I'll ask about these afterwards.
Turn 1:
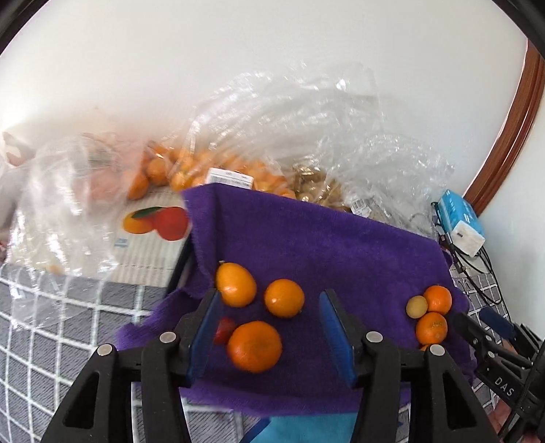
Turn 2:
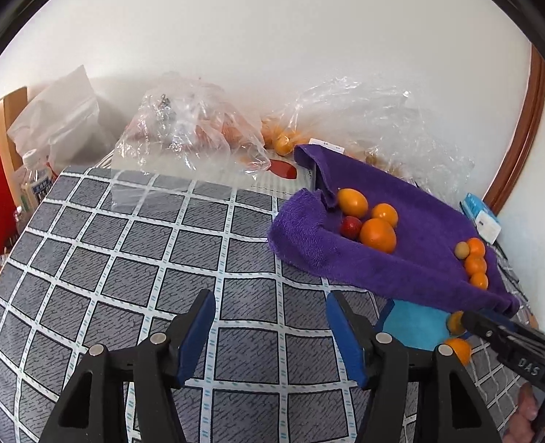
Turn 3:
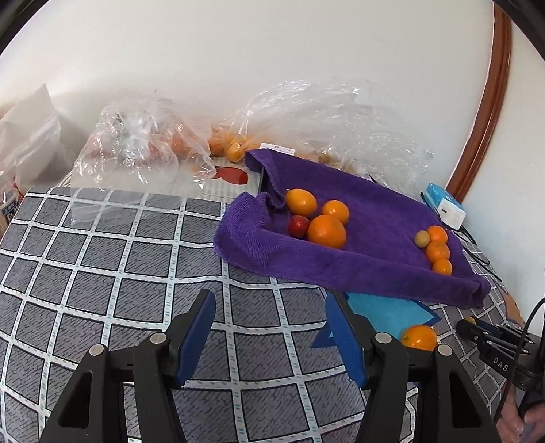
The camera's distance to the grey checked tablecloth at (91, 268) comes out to 0.133 m.
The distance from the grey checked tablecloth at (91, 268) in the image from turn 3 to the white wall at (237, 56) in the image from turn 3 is 0.408 m.
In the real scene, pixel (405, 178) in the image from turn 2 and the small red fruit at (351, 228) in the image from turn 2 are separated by 0.221 m, point to point.
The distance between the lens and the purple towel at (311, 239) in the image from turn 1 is 0.261 m.
